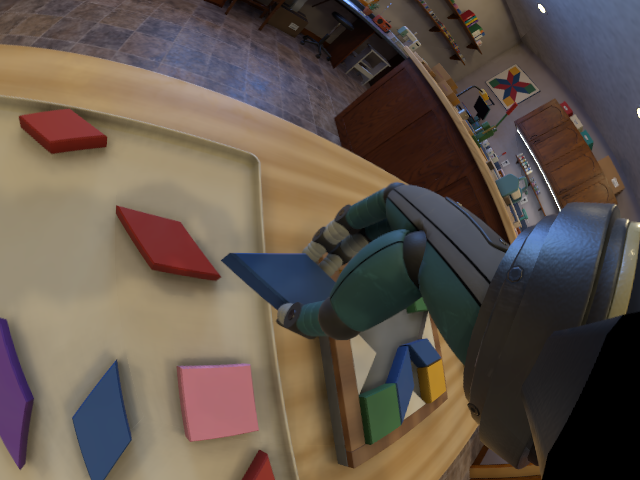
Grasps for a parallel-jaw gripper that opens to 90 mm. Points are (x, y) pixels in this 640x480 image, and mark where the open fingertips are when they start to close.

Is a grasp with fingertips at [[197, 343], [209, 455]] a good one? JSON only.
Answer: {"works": true}

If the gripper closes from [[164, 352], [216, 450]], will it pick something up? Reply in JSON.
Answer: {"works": true}

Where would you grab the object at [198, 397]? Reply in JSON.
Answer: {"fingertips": [[163, 402], [260, 394]]}

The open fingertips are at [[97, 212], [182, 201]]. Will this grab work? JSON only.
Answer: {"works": false, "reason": "slips"}

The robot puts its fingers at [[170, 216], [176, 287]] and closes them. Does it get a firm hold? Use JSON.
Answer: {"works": true}

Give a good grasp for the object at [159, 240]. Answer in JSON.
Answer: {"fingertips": [[159, 287], [170, 213]]}

